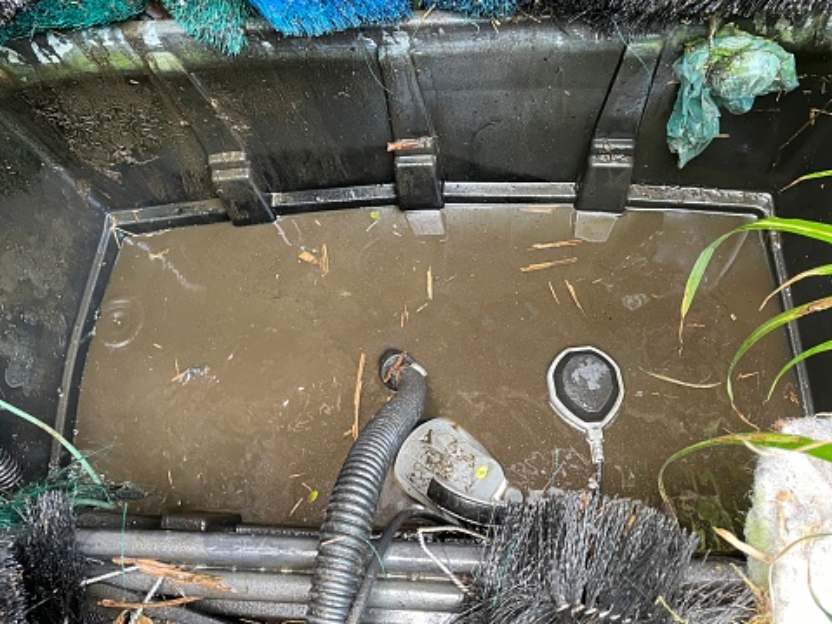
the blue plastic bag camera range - 1.01 m.
